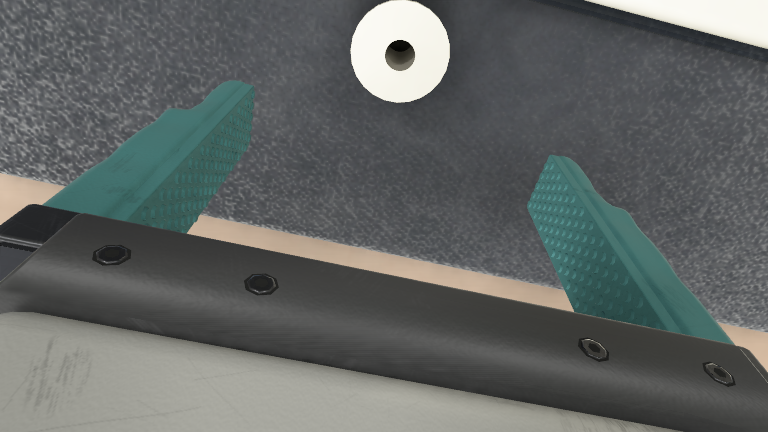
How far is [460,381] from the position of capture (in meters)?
0.063

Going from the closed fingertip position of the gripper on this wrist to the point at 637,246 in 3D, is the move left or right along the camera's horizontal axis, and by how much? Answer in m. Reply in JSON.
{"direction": "right", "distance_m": 0.063}

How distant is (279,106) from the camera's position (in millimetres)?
400

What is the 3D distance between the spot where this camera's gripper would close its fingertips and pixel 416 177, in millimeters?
246

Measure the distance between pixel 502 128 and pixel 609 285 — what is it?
0.295 meters

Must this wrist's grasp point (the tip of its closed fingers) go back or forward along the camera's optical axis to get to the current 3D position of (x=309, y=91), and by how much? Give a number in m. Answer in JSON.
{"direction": "forward", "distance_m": 0.209}

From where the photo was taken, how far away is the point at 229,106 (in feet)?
0.495

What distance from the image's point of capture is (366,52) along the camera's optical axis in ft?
1.051

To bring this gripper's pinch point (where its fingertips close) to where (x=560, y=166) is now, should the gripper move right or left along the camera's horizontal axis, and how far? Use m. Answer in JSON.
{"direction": "right", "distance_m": 0.057}

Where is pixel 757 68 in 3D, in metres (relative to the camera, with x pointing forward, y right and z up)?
(0.373, 0.288, 0.114)

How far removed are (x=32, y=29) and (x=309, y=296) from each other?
0.431 metres

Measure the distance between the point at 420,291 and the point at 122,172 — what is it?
0.071 m

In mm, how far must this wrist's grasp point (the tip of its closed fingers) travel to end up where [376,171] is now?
244

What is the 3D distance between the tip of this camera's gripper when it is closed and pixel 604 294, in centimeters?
9.0

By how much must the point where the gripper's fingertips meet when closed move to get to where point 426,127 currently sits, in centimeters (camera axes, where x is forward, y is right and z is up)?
(22.1, 3.0, 4.9)

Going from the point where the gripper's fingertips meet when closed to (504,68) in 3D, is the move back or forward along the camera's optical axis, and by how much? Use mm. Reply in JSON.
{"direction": "forward", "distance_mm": 195}

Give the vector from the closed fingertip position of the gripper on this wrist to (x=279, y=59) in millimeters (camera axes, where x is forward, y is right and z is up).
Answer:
(197, -88, 98)

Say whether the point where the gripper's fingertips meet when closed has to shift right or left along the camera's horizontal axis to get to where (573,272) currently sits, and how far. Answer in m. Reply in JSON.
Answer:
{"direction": "right", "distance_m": 0.051}

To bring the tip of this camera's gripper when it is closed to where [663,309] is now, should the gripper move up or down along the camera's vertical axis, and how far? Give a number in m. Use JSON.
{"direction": "down", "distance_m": 0.046}

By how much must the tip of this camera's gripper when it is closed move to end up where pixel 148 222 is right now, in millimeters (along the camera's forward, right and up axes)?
(-81, -56, -27)
